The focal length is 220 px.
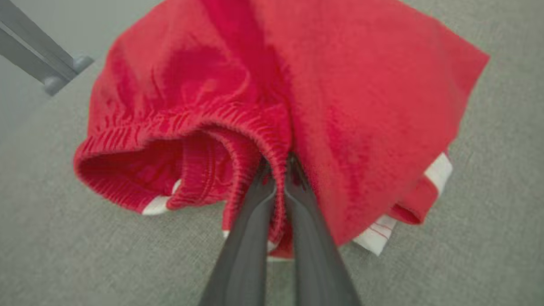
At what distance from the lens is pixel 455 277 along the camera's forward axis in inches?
4.54

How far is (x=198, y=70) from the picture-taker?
100 mm

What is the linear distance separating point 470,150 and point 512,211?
1.71 inches

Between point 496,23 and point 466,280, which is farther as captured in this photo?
point 496,23

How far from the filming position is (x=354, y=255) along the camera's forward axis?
12.1cm

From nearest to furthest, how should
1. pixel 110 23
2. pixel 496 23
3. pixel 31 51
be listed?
pixel 496 23, pixel 31 51, pixel 110 23

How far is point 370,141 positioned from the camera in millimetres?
92

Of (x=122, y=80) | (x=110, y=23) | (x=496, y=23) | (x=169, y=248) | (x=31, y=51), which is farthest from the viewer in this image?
(x=110, y=23)

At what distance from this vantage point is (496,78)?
166mm

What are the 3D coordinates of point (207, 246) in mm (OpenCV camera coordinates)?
(-38, 55, 128)

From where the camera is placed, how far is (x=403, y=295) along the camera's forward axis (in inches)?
4.45

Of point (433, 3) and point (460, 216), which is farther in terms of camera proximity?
point (433, 3)

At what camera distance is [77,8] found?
393 millimetres

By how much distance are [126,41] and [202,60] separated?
0.05 m

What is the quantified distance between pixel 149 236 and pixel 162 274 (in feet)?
0.08

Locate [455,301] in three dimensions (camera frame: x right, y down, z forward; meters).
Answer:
(0.097, 0.079, 0.111)

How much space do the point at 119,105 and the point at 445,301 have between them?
0.20 meters

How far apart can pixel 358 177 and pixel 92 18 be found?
596mm

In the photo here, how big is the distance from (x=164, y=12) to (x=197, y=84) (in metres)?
0.04

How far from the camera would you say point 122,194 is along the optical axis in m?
0.12

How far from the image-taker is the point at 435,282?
4.52 inches

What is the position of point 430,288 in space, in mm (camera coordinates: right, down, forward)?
(85, 72, 114)

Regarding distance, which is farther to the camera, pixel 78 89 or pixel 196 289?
pixel 78 89
